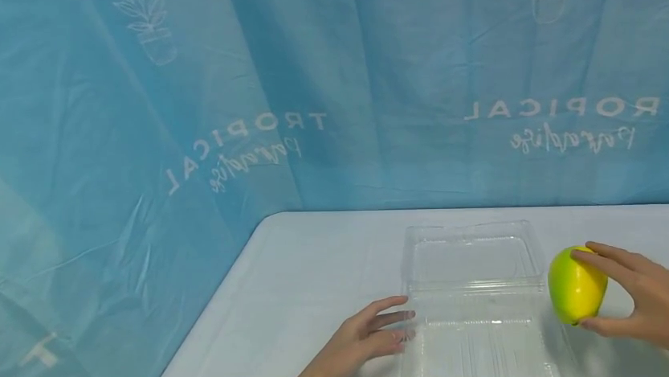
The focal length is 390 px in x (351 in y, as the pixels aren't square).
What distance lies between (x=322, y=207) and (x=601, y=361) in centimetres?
60.2

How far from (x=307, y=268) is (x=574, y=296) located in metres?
0.45

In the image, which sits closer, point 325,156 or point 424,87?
point 424,87

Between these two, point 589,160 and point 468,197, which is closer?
point 589,160

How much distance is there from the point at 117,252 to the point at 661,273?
23.85 inches

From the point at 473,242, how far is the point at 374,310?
0.24 metres

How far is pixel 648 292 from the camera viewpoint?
353 millimetres

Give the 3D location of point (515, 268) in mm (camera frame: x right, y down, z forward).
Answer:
(301, 151, 613)

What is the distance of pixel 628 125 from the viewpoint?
58.5cm

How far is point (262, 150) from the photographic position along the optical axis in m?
0.80

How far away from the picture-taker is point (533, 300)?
55.3 cm

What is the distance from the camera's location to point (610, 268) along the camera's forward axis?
39.4 cm

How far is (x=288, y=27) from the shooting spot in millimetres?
637

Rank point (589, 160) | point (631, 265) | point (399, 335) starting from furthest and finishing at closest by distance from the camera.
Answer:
point (589, 160)
point (399, 335)
point (631, 265)

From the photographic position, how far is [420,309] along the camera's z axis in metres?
0.59

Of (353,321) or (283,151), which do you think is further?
(283,151)

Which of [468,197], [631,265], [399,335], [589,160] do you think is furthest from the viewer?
[468,197]

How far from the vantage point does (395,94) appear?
679mm

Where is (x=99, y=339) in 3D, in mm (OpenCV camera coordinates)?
(-243, 178, 481)

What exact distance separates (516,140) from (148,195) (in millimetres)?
599

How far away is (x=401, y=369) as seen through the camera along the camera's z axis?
530 millimetres

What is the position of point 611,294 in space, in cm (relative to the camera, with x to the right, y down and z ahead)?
(32.6, 14.3, 41.4)

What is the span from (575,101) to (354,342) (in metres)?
0.55
